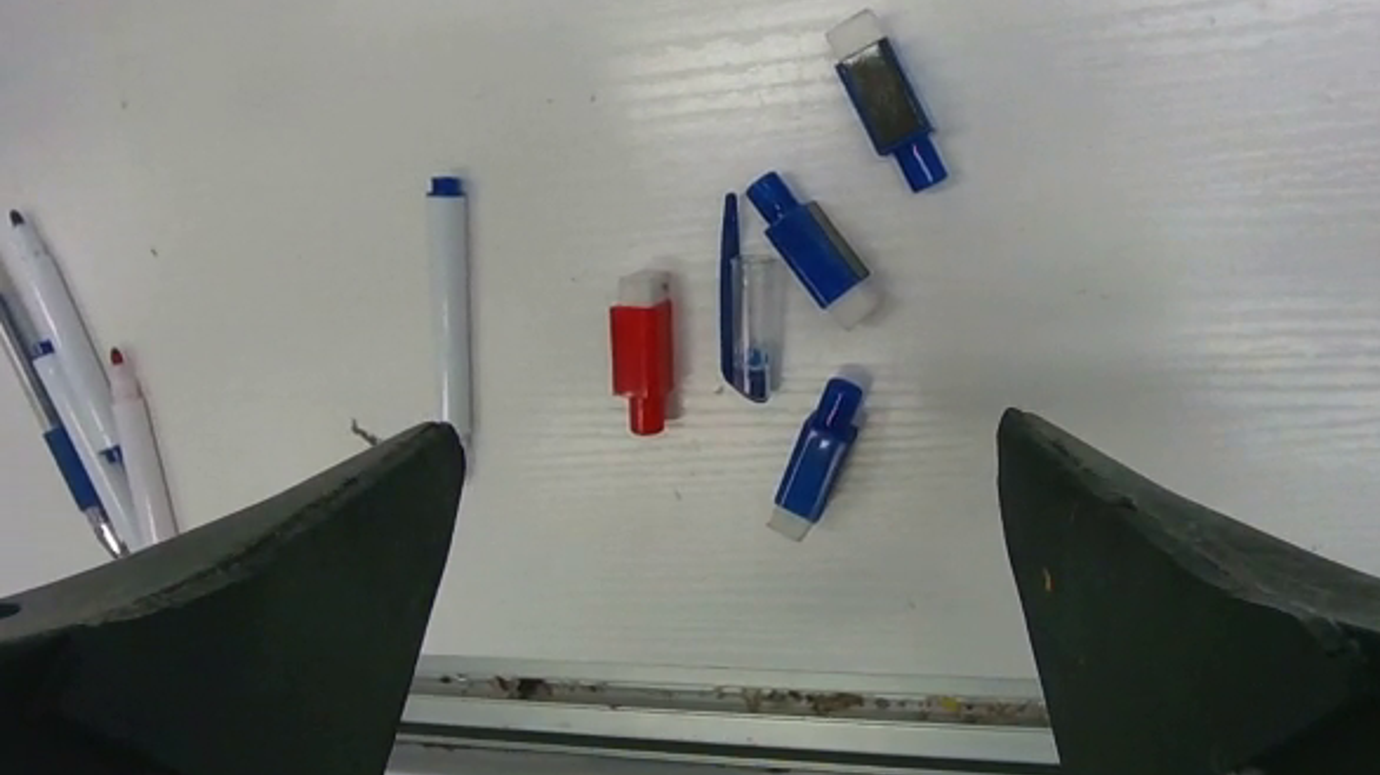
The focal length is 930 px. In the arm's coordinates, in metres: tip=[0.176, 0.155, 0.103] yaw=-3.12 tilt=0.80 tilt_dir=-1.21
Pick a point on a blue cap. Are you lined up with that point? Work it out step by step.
Blue cap: at (825, 444)
Going straight down, the gripper lands at: (847, 358)
Gap right in the picture: about -0.003 m
Gap up in the picture: about -0.019 m
Picture right, in the arm's axes = (cos(yaw), sin(yaw)) = (cos(-3.12), sin(-3.12)) = (-1.000, -0.022)
Picture up, in the arm's axes = (-sin(yaw), cos(yaw)) = (0.022, -1.000)
Move = gap right * picture right + gap up * picture up = -0.003 * (-1.000, -0.022) + (-0.019) * (0.022, -1.000) = (0.003, 0.019) m
Goal = tip + move = (0.176, 0.155) + (0.003, 0.019) = (0.179, 0.174) m
Distance to move = sqrt(0.003^2 + 0.019^2) = 0.019 m
Lined up (within 0.02 m)? 0.019 < 0.02, so yes
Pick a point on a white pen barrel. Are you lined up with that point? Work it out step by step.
White pen barrel: at (448, 196)
Going straight down, the gripper lands at: (847, 358)
Gap right in the picture: about -0.108 m
Gap up in the picture: about 0.040 m
Picture right, in the arm's axes = (cos(yaw), sin(yaw)) = (cos(-3.12), sin(-3.12)) = (-1.000, -0.022)
Picture up, in the arm's axes = (-sin(yaw), cos(yaw)) = (0.022, -1.000)
Move = gap right * picture right + gap up * picture up = -0.108 * (-1.000, -0.022) + 0.040 * (0.022, -1.000) = (0.109, -0.038) m
Goal = tip + move = (0.176, 0.155) + (0.109, -0.038) = (0.285, 0.117) m
Distance to move = sqrt(0.109^2 + (-0.038)^2) = 0.115 m
Lined up (within 0.02 m)? 0.115 >= 0.02, so no
